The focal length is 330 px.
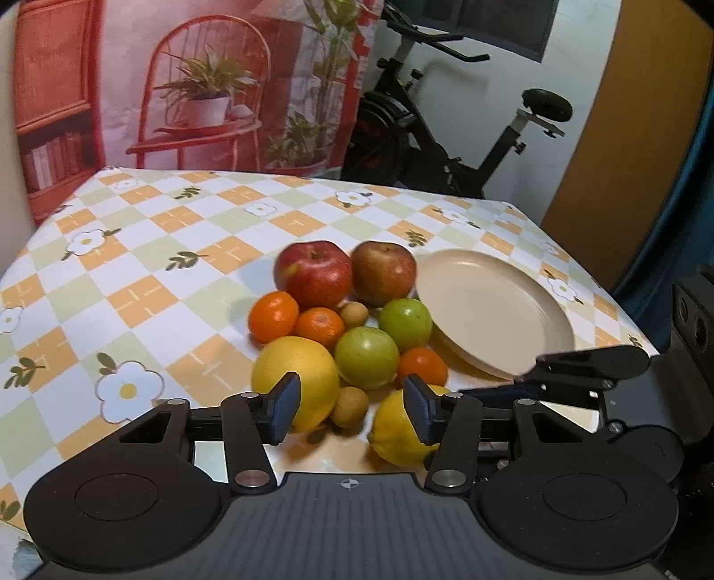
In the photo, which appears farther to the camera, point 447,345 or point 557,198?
point 557,198

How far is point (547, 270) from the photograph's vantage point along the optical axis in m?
0.483

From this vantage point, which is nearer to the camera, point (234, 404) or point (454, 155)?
point (234, 404)

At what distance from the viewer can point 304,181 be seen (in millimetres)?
536

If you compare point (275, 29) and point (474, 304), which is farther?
point (275, 29)

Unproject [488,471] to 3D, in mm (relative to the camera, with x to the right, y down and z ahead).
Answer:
(74, 91, 151)

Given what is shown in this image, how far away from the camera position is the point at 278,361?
7.64 inches

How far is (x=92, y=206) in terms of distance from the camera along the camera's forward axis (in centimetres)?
36.5

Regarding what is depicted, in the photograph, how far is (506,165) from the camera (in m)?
1.355

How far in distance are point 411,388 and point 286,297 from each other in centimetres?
15.3

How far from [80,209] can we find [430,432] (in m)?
0.522

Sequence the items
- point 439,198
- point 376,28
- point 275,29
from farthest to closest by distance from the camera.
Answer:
1. point 376,28
2. point 275,29
3. point 439,198

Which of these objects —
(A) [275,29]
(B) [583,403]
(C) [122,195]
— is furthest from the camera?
(A) [275,29]

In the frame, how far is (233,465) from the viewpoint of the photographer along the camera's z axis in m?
0.063

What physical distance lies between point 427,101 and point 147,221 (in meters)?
1.540

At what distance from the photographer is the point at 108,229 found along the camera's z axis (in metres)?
0.334

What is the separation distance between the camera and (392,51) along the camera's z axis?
117.7 centimetres

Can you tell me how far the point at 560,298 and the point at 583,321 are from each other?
0.051 m

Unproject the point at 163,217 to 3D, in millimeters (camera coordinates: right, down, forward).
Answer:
(-243, -109, 375)

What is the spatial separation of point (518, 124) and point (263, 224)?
3.696 feet

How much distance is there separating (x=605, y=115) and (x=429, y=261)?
81.0cm

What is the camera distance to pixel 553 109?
2.861ft

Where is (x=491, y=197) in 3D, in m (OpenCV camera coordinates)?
(0.691, -0.509, 1.478)
